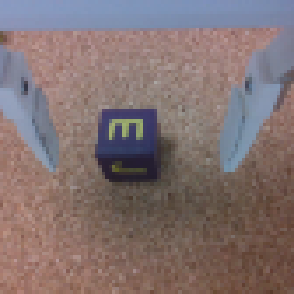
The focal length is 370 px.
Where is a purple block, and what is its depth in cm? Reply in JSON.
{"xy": [127, 145], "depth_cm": 21.5}
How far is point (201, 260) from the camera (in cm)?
21.0
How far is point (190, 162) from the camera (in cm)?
24.3
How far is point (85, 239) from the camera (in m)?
0.223
